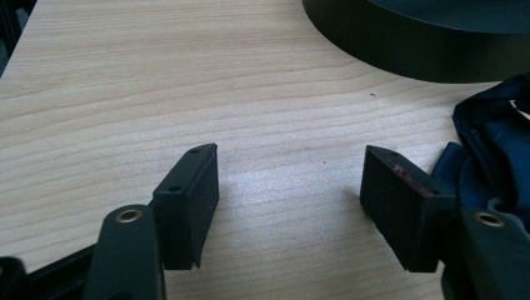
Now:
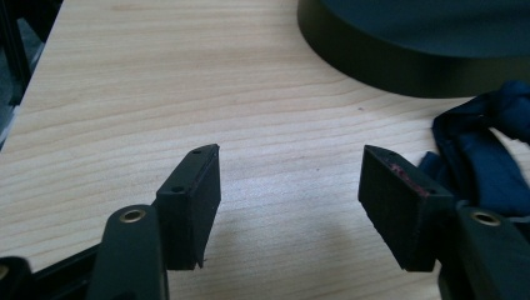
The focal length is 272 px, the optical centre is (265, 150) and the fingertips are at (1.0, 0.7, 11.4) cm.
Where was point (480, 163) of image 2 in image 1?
[514, 155]
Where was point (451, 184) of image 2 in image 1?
[479, 178]
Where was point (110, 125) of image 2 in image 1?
[93, 113]
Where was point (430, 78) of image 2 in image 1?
[452, 59]
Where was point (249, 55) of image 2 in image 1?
[249, 36]
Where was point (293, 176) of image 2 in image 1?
[296, 170]
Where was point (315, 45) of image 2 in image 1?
[321, 25]
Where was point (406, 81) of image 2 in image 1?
[425, 64]
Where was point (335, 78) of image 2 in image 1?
[344, 60]
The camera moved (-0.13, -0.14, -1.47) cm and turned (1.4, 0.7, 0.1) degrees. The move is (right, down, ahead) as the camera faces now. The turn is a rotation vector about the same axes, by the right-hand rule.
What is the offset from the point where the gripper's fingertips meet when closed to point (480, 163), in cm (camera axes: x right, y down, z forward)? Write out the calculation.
Match in image 1: (514, 155)
Lens distortion: small
Corrected for the turn = (514, 155) rotated by (-1.4, -0.7, -0.1) degrees = (508, 161)
Parallax in x = 508 - 480 = 28 px
Pixels from centre = 508 - 265 = 243 px
Depth = (focal length · move right - pixels from centre · move ahead) / parallax = (272 · (-0.13) - 243 · (-1.47)) / 28 = (-35.36 - (-357.21)) / 28 = 321.85 / 28 = 11.5 cm
Right of the camera = (x - centre x) · depth / focal length = (480 - 265) · 11.5 / 272 = 9.1 cm
Down from the camera = (y - centre y) · depth / focal length = (163 - 150) · 11.5 / 272 = 0.5 cm
From the fingertips = (right, down, depth) - fingertips = (9.1, 0.5, 11.5) - (1.0, 0.7, 11.4) = (8.1, -0.2, 0.1) cm
If I closed now, would that point be between the fingertips? no
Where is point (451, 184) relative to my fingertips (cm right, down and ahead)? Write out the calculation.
Match in image 1: (479, 178)
Lens distortion: small
Corrected for the turn = (479, 178) rotated by (-1.4, -0.7, -0.1) degrees = (474, 184)
Parallax in x = 474 - 451 = 23 px
Pixels from centre = 474 - 265 = 209 px
Depth = (focal length · move right - pixels from centre · move ahead) / parallax = (272 · (-0.13) - 209 · (-1.47)) / 23 = (-35.36 - (-307.23)) / 23 = 271.87 / 23 = 11.8 cm
Right of the camera = (x - centre x) · depth / focal length = (451 - 265) · 11.8 / 272 = 8.1 cm
Down from the camera = (y - centre y) · depth / focal length = (184 - 150) · 11.8 / 272 = 1.5 cm
From the fingertips = (right, down, depth) - fingertips = (8.1, 1.5, 11.8) - (1.0, 0.7, 11.4) = (7.1, 0.8, 0.4) cm
If I closed now, would that point be between the fingertips? no
